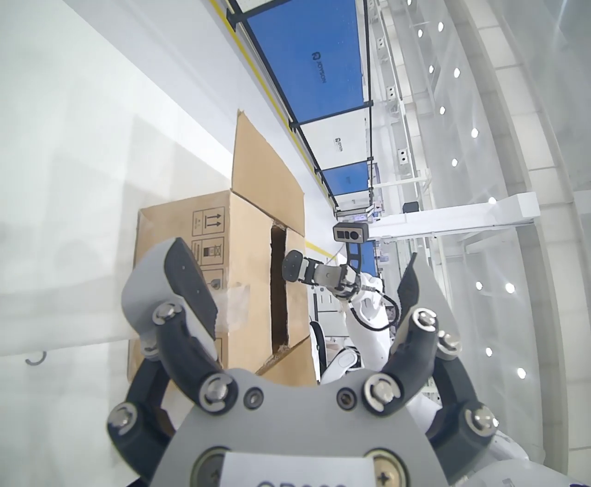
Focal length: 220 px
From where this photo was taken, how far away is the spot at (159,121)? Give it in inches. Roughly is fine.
14 in
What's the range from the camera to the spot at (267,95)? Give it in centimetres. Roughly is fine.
248 cm
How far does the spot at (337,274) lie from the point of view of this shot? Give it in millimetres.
402 mm
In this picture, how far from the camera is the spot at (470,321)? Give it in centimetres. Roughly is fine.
534 cm
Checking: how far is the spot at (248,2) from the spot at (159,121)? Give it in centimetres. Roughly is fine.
232 cm
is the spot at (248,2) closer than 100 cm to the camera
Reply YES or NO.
NO
